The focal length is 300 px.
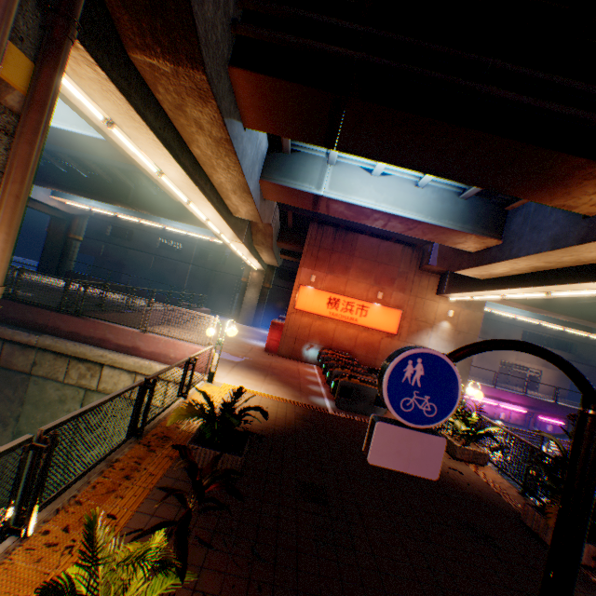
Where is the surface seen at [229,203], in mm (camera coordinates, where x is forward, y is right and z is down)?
(12633, -2902, -4007)

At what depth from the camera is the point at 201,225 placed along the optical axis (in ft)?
77.8

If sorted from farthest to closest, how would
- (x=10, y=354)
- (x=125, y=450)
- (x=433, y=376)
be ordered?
(x=10, y=354) > (x=125, y=450) > (x=433, y=376)

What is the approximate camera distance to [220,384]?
1041cm

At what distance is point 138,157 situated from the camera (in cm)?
827

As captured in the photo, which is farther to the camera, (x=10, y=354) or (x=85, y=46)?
(x=10, y=354)

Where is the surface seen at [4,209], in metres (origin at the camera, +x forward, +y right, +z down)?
(2.76, -2.72, -0.82)

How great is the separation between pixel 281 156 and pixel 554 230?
9.42 m

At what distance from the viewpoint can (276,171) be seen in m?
11.5

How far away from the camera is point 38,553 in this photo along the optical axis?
3211 mm

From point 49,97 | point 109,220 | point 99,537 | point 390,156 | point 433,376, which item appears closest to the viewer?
point 433,376

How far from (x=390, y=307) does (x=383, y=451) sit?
57.9 feet

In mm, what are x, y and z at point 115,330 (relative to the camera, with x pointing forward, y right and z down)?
(10922, -6707, 1178)

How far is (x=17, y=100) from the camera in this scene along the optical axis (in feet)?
9.37

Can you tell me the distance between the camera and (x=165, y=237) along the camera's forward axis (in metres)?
43.6

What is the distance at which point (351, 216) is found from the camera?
42.4 feet

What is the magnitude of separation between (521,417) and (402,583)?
25553 mm

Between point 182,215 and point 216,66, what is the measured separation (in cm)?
1864

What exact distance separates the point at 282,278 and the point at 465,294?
99.6ft

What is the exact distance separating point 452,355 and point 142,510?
4.60 metres

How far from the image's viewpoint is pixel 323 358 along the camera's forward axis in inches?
659

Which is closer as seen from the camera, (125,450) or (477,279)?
(125,450)
